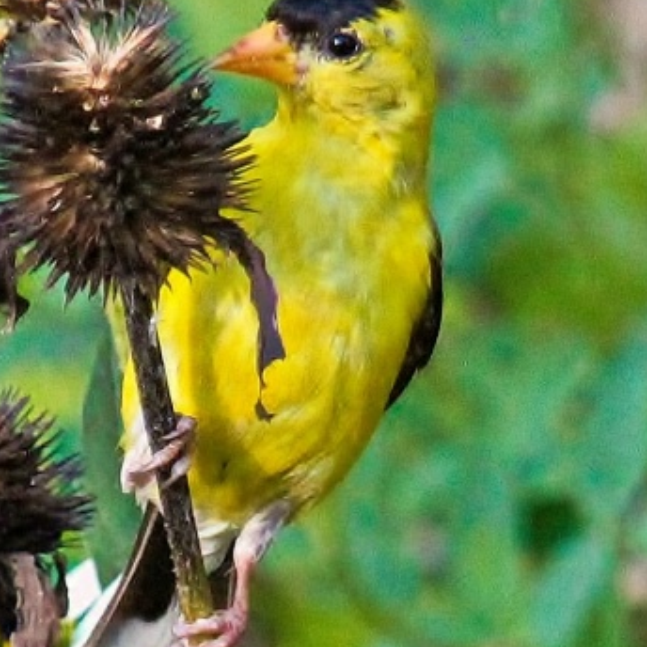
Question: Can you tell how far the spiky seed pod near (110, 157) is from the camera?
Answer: 42.5 centimeters.

